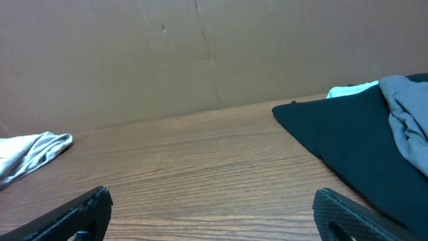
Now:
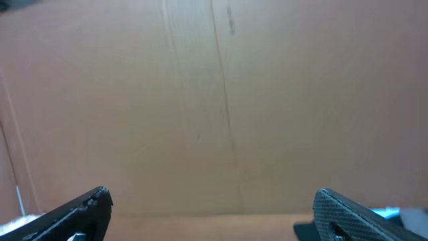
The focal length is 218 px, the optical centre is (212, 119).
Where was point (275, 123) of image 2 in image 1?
out of view
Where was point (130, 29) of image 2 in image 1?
out of view
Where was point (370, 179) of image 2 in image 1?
[353, 54]
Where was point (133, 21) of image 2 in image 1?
out of view
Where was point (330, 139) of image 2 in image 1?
[314, 11]
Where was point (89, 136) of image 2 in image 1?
[30, 41]
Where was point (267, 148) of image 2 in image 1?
[242, 31]
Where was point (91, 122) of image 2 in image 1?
[26, 22]
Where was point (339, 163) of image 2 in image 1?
[322, 39]
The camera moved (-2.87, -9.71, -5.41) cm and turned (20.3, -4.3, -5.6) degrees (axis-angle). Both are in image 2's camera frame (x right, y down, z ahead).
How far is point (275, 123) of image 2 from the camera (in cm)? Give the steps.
In image 1: out of view, so can't triangulate
Depth by eye ≈ 62.8 cm
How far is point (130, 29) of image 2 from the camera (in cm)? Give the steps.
In image 1: out of view, so can't triangulate
Depth by eye ≈ 68.0 cm
